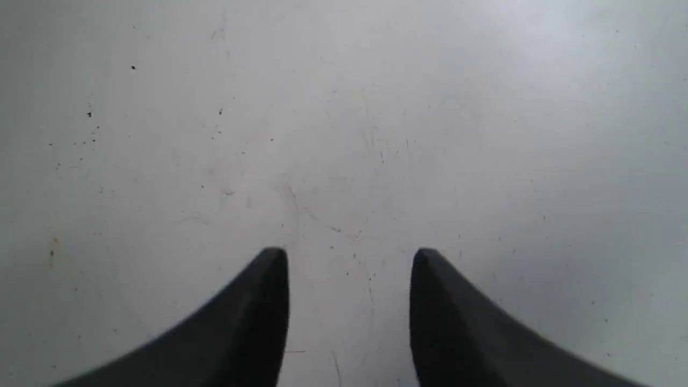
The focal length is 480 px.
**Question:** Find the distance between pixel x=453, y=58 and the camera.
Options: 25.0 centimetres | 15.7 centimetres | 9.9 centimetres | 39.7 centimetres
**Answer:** 25.0 centimetres

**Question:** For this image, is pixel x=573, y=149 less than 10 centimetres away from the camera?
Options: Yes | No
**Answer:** No

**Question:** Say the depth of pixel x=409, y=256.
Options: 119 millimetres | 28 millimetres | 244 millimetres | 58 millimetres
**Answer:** 244 millimetres

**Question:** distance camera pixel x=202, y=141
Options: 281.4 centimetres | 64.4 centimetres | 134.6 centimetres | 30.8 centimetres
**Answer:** 30.8 centimetres

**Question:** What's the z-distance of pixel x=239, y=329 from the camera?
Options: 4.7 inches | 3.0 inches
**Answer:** 3.0 inches

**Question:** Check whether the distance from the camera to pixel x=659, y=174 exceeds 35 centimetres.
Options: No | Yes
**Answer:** No

